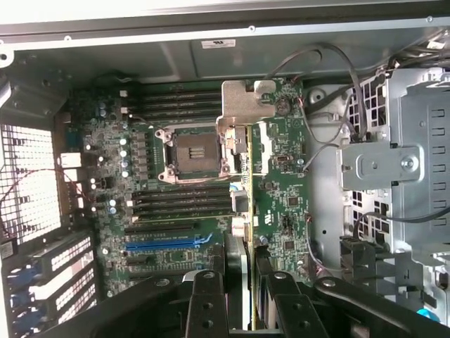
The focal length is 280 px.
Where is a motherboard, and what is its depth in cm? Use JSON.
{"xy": [167, 179], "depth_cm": 35.8}
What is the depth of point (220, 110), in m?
0.355
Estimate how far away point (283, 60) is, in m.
0.297
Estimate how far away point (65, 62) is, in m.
0.265
